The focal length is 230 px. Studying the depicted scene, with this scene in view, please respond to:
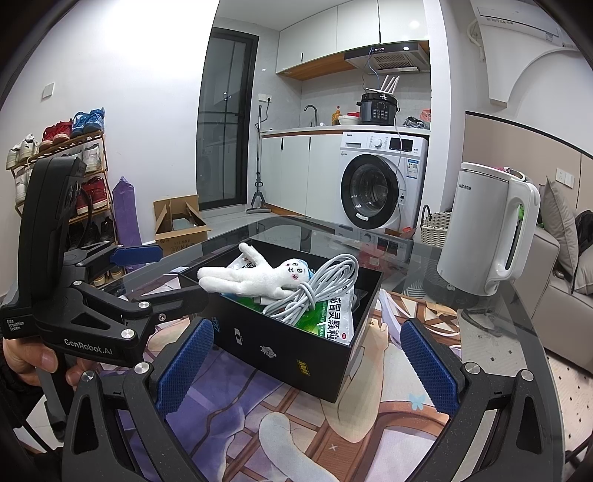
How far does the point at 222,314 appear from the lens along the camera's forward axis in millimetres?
184

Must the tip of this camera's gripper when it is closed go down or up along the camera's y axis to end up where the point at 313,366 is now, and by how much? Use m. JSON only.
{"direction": "down", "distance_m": 0.045}

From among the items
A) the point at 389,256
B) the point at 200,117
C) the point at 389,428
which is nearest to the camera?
the point at 389,428

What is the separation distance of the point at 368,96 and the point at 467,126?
0.812 m

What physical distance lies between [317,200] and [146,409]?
1963 millimetres

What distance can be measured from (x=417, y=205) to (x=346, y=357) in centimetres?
134.0

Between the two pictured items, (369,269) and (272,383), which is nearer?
(272,383)

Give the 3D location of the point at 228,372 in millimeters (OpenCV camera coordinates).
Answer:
(-75, 109, 186)

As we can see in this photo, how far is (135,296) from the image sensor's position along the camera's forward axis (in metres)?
0.268

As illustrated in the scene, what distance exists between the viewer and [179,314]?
0.403ft

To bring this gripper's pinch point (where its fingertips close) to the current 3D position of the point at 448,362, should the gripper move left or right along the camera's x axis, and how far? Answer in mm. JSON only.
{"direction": "right", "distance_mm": 51}

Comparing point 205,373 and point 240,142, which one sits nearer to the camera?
point 205,373

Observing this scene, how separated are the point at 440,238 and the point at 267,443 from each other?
3.457ft

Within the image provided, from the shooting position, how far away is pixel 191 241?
1193mm

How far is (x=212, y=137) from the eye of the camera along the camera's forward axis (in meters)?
1.960

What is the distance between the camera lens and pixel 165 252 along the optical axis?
1.133m

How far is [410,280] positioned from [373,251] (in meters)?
0.137

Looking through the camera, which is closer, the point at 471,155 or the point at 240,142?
the point at 471,155

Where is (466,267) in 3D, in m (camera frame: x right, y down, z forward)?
(0.285, 0.019, 0.337)

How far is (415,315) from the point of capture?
11.00 inches

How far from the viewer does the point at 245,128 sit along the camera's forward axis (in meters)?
2.122

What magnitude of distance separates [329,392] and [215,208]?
95.95 inches

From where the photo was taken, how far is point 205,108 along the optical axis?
1750mm

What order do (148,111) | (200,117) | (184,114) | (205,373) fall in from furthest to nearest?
(200,117), (184,114), (148,111), (205,373)

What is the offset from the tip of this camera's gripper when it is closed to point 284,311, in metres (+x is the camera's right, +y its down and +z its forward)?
(-0.021, 0.010, 0.060)

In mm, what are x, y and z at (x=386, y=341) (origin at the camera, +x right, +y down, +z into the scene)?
(89, 96, 236)

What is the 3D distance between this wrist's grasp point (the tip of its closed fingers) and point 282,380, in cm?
9.4
